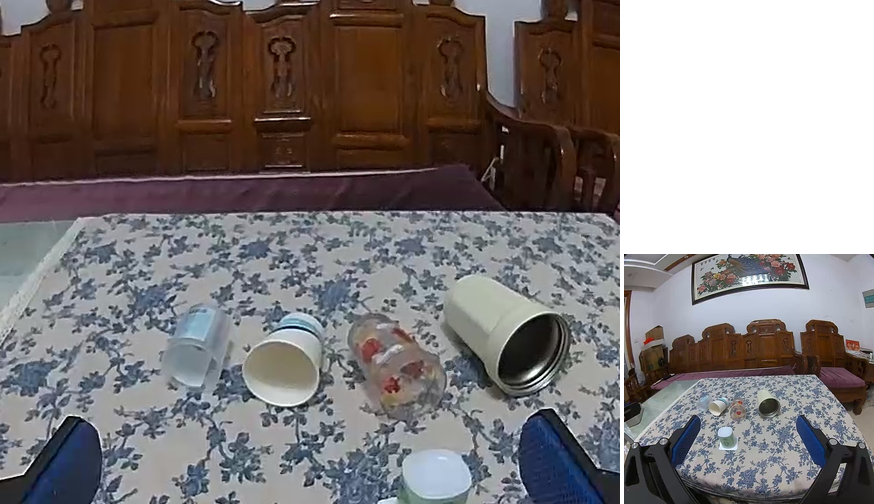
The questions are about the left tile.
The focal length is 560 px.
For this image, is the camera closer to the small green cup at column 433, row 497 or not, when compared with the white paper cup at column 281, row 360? yes
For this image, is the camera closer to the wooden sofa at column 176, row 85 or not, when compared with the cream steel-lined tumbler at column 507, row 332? no
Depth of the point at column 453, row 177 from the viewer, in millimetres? 1489
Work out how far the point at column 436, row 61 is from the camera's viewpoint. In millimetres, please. 1534
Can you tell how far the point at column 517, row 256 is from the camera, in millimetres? 812
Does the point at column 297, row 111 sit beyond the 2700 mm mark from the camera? no
